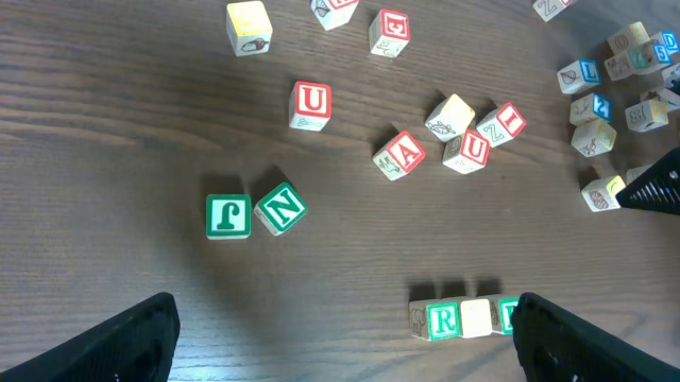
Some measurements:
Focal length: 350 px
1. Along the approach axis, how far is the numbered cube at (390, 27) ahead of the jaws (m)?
0.291 meters
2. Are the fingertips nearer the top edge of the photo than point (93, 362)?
yes
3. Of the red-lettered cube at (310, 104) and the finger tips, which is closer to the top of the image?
the red-lettered cube at (310, 104)
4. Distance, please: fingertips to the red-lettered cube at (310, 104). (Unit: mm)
217 millimeters
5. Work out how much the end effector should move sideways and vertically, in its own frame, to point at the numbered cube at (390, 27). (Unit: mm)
45 millimeters right, then 69 millimeters up
